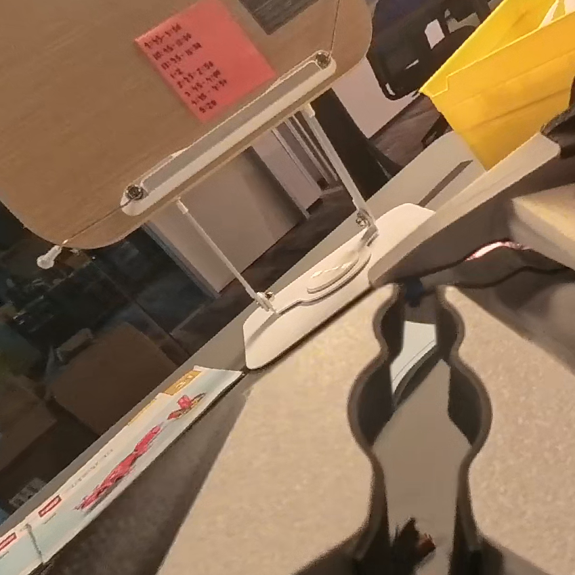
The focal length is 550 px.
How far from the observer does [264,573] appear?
0.217 feet

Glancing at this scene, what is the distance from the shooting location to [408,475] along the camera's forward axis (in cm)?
25.1

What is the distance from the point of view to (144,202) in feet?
1.577

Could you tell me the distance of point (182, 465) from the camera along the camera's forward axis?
0.085 m

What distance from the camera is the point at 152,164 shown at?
0.495 meters

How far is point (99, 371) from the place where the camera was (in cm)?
287.1

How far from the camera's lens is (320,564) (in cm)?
6.5

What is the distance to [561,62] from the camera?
0.396 metres

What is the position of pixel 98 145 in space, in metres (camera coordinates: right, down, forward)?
(-0.137, -0.106, 0.495)

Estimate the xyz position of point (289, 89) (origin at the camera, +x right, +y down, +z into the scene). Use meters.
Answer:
(0.009, -0.163, 0.491)

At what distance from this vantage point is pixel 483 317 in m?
0.111
